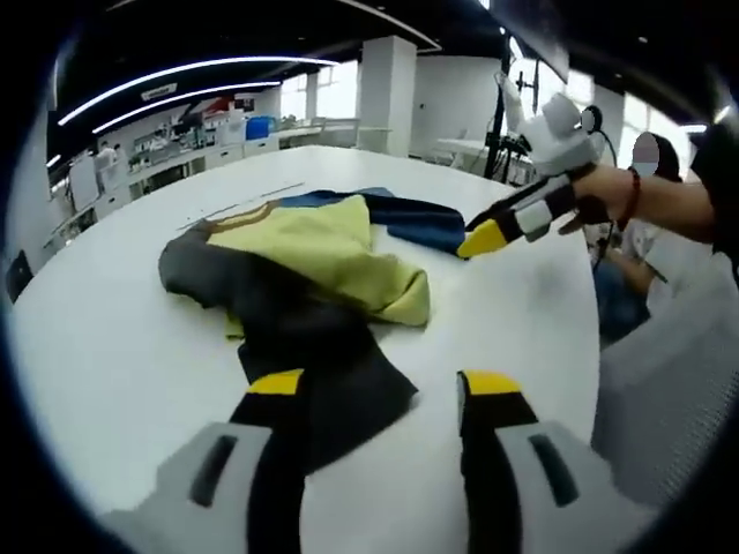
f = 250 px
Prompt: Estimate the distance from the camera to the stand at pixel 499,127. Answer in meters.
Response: 0.721 metres

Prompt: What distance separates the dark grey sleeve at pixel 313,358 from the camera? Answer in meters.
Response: 0.155 metres

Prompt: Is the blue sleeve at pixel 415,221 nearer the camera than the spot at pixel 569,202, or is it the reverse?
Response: the spot at pixel 569,202

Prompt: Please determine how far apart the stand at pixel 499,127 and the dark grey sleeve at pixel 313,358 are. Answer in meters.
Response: 0.961 metres

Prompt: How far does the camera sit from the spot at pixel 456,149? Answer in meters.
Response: 2.006 metres

